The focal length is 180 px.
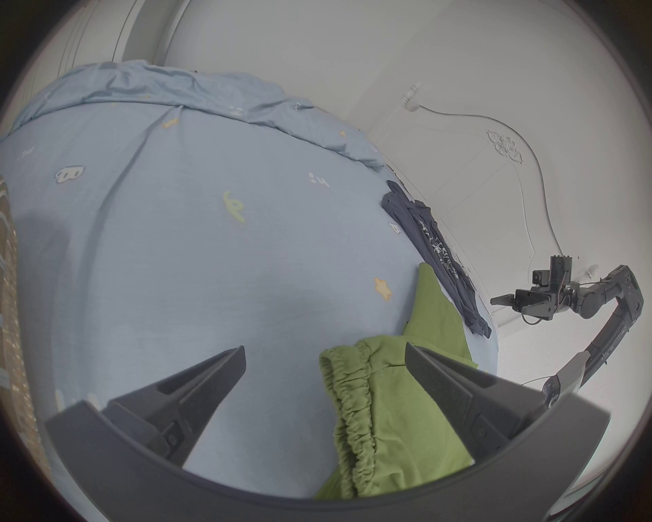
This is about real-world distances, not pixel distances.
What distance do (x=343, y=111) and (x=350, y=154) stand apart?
118.1 cm

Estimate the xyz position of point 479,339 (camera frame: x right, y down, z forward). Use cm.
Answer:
(46.3, 23.5, 39.9)

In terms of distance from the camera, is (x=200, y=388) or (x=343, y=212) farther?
(x=343, y=212)

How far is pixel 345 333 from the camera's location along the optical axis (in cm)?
17.3

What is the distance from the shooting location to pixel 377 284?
252 mm

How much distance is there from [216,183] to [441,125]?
3.752ft

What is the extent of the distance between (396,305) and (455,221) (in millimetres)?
772

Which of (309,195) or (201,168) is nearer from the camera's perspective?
(201,168)

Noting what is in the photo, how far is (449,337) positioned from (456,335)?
0.146 feet

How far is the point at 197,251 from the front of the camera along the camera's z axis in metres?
0.133

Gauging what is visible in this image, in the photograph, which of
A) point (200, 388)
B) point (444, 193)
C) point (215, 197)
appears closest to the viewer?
point (200, 388)

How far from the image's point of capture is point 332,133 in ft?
1.673

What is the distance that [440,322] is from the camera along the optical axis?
256mm

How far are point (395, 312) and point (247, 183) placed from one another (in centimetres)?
27.7

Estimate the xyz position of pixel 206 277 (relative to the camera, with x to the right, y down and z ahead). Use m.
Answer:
(-0.098, 0.013, 0.128)

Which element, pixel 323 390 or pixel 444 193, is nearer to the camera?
pixel 323 390

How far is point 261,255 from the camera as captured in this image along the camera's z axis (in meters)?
0.171

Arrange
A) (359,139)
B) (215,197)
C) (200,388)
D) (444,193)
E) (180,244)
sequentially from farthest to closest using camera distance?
(444,193), (359,139), (215,197), (180,244), (200,388)

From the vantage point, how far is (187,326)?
0.100 m

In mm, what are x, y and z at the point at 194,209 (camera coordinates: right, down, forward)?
(-134, -53, 151)

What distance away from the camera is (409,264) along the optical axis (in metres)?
0.360

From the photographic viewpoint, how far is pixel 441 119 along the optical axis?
2.311 feet

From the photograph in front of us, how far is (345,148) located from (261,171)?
430mm
